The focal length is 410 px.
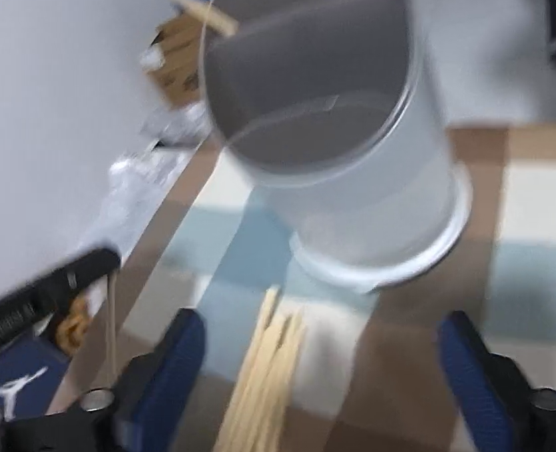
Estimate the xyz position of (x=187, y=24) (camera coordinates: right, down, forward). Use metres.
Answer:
(-0.286, -0.598, 1.110)

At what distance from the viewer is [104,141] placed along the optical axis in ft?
3.57

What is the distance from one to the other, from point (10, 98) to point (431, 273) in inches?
40.79

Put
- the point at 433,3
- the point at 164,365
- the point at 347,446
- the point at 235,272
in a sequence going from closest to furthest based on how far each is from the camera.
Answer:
the point at 164,365 < the point at 347,446 < the point at 235,272 < the point at 433,3

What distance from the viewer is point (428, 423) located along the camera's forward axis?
0.585ft

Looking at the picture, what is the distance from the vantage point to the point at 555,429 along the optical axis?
58mm

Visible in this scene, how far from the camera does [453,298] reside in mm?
213

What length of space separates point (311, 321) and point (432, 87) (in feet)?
0.50

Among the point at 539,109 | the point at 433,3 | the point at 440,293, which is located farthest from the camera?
the point at 433,3

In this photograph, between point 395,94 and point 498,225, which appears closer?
point 395,94

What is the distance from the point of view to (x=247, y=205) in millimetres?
335

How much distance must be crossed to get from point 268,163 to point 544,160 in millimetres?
190

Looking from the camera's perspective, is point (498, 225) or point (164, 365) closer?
point (164, 365)

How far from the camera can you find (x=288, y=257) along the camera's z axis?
28.4cm

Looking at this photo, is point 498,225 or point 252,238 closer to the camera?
point 498,225

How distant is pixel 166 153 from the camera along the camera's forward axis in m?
1.13

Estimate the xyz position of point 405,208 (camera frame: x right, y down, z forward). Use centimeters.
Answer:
(6.1, -0.8, 19.1)

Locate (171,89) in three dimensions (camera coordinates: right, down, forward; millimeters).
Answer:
(-325, -400, 1150)

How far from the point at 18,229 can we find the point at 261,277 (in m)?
0.90

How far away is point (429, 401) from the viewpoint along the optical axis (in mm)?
185

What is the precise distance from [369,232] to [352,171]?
0.04 metres

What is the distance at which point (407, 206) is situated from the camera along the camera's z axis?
0.626 ft

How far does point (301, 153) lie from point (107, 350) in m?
0.23
